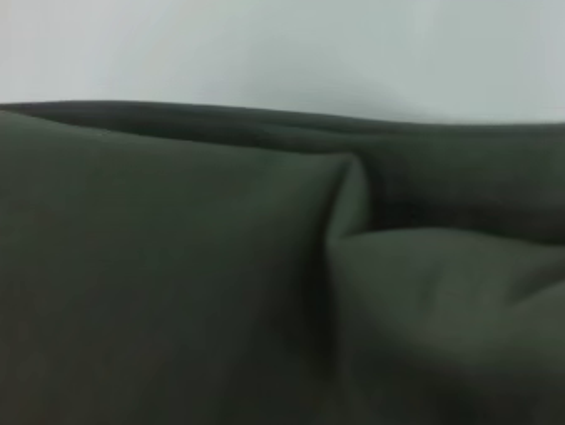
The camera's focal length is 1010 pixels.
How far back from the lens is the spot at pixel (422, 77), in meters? I'd say 0.289 m.
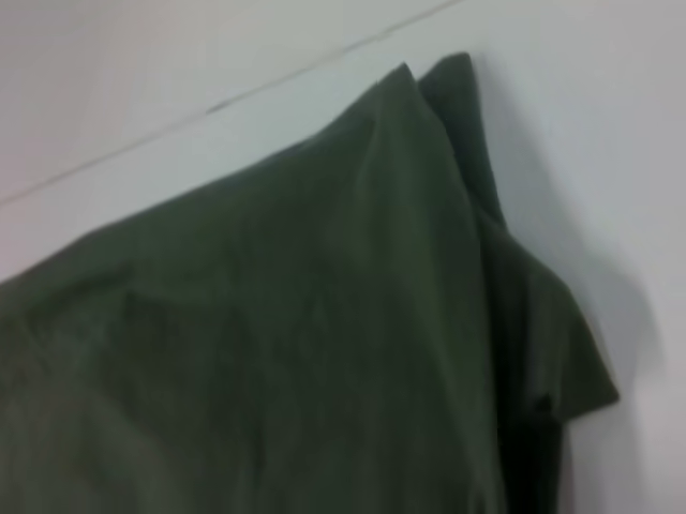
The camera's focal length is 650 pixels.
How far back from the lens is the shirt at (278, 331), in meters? I'd say 0.289 m.
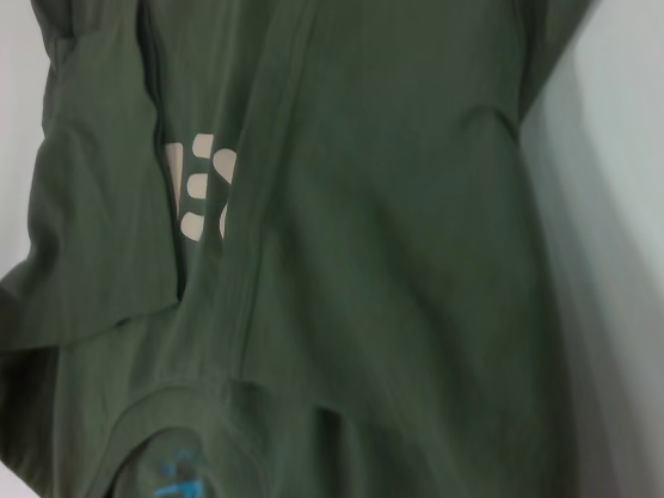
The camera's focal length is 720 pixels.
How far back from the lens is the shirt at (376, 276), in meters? I'd say 0.258 m.
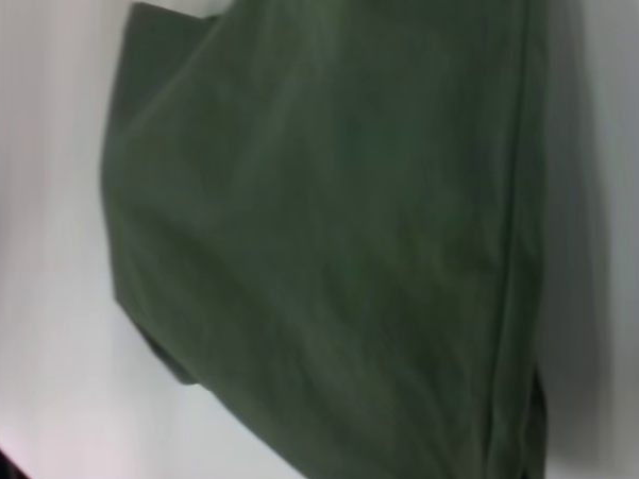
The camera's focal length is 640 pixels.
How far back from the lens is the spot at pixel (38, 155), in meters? I'd say 0.640 m.
